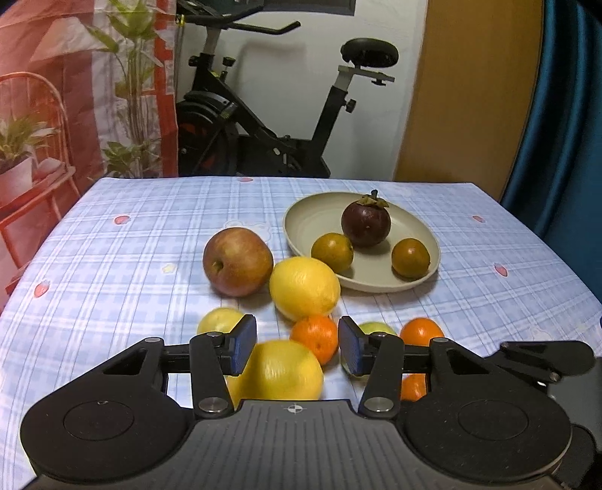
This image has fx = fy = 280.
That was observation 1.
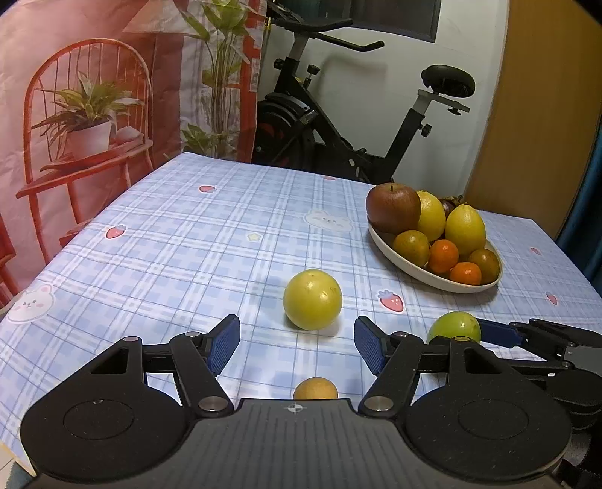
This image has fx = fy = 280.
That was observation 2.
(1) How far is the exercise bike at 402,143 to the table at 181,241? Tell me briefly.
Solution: Straight line: 915 mm.
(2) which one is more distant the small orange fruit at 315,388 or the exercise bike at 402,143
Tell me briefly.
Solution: Probably the exercise bike.
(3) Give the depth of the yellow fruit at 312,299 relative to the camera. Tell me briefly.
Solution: The yellow fruit at 312,299 sits about 199 mm away.
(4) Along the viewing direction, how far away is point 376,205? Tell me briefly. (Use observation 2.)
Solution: Depth: 295 mm.
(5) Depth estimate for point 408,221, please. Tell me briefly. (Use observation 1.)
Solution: Point 408,221 sits about 372 mm away.
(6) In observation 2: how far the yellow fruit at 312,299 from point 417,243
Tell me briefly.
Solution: About 142 mm.
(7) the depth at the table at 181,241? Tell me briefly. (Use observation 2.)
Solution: About 292 mm.
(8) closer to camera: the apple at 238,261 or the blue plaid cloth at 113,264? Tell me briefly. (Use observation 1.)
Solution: It looks like the apple is nearer.
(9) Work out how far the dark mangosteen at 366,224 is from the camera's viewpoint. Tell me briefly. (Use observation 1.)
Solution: 302 mm, roughly.
